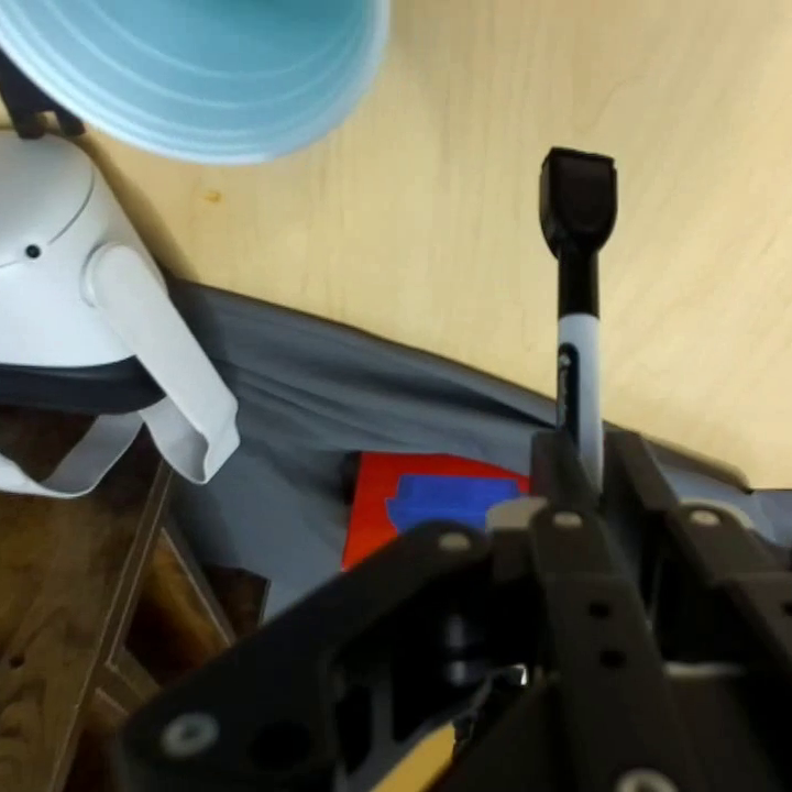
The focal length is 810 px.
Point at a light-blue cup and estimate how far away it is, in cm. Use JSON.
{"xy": [219, 80], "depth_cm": 21.9}
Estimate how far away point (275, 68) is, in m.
0.22
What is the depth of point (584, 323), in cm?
17.3
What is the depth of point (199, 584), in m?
0.52
